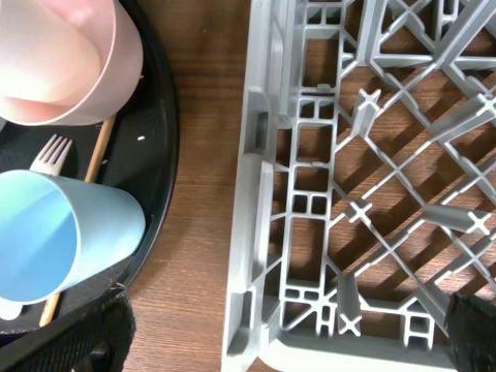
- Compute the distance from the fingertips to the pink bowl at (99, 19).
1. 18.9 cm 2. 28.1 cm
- 2
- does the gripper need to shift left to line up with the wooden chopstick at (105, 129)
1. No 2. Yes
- 2
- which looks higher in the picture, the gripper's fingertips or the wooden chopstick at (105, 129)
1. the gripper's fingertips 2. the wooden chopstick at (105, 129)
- 2
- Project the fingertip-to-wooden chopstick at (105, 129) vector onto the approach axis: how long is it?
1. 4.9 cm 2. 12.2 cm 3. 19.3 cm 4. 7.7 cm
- 3
